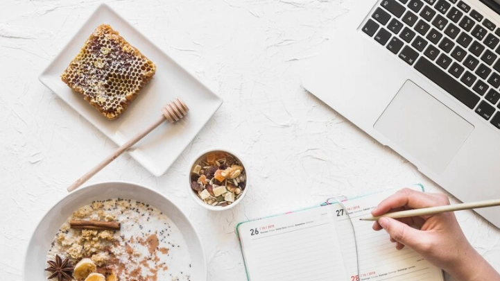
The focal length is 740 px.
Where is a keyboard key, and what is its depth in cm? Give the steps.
Position in the image: (446, 82)
Endpoints: (416, 62), (476, 104)
Size in the image = sqrt((476 - 416)**2 + (104 - 62)**2) = 73 px
Actual size ~ 9.1 cm
Depth = focal length * actual size / size in the image = 740 * 9.1 / 73 = 92.2 cm
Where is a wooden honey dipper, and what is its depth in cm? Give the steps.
Position in the image: (167, 114)
Endpoints: (67, 191), (184, 103)
Size in the image = sqrt((184 - 67)**2 + (191 - 103)**2) = 146 px
Actual size ~ 17.8 cm
Depth = focal length * actual size / size in the image = 740 * 17.8 / 146 = 90.2 cm
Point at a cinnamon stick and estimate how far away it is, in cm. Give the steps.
Position in the image: (94, 225)
Endpoints: (69, 223), (121, 226)
Size in the image = sqrt((121 - 69)**2 + (226 - 223)**2) = 52 px
Actual size ~ 6.2 cm
Depth = focal length * actual size / size in the image = 740 * 6.2 / 52 = 88.2 cm
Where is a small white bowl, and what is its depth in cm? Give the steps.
Position in the image: (194, 192)
Endpoints: (213, 148), (219, 211)
Size in the image = sqrt((219 - 213)**2 + (211 - 148)**2) = 63 px
Actual size ~ 7.6 cm
Depth = focal length * actual size / size in the image = 740 * 7.6 / 63 = 89.3 cm
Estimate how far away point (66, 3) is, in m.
0.947
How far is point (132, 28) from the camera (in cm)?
92.9
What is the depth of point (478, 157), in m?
0.919
